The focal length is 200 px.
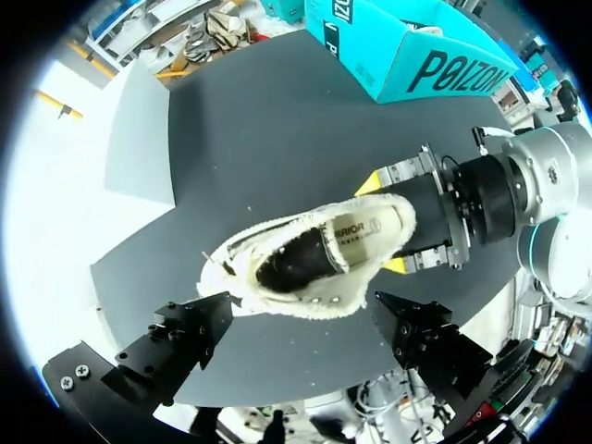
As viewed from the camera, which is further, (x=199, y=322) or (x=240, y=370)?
(x=240, y=370)

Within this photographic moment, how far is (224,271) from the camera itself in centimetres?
18.8

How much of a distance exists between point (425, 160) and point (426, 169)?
10 mm

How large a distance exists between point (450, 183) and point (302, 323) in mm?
245

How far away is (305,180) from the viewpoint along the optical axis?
0.821 feet

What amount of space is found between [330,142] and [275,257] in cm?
17.3

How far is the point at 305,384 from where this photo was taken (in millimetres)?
233

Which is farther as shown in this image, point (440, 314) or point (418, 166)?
point (418, 166)

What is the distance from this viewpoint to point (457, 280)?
0.743ft

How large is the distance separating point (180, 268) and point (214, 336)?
23.0cm

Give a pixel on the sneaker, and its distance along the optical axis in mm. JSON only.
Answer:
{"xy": [314, 254], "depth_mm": 174}

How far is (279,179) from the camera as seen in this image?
9.94 inches

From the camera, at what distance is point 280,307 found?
0.508 ft

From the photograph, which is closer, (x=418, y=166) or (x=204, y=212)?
(x=418, y=166)

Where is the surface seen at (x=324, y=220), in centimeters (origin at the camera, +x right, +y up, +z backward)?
(1.7, 0.5, -14.7)

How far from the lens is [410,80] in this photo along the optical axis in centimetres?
19.2

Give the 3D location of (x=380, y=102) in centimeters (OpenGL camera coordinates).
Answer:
(12.4, 19.8, -24.5)

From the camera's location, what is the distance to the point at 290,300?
6.25 inches
